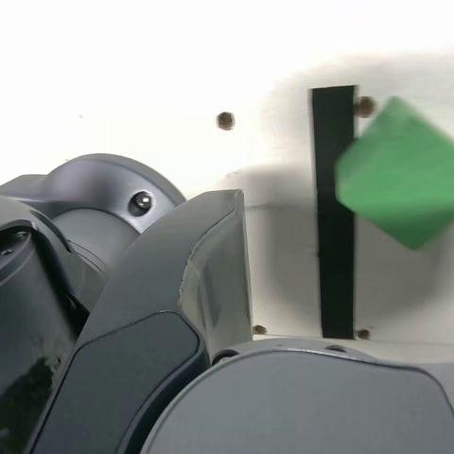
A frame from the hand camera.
need width of the green cube at <405, 175>
Answer in a sentence.
=> Width-wise, the green cube at <405, 175> comes in at 5.0 centimeters.
